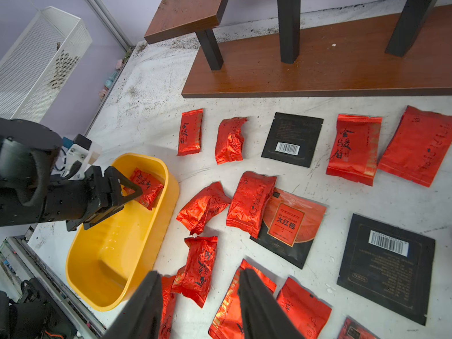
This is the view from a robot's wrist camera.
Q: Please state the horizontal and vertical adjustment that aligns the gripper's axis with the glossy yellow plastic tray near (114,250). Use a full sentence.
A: The in-plane displacement from the gripper axis to the glossy yellow plastic tray near (114,250) amounts to 17.8 cm to the left and 23.5 cm down.
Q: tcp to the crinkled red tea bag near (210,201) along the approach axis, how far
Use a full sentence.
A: The approach-axis offset between the TCP and the crinkled red tea bag near (210,201) is 20.3 cm.
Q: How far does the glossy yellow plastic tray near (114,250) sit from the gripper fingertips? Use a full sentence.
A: Right now, the glossy yellow plastic tray is 37.3 cm from the gripper tips.
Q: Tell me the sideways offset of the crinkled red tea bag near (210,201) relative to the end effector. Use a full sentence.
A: To line the gripper up with the crinkled red tea bag near (210,201), it needs to move 1.8 cm to the right.
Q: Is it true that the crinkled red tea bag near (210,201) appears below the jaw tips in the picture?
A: No.
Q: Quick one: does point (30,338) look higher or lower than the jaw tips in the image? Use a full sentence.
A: In the image, point (30,338) appears lower than the jaw tips.
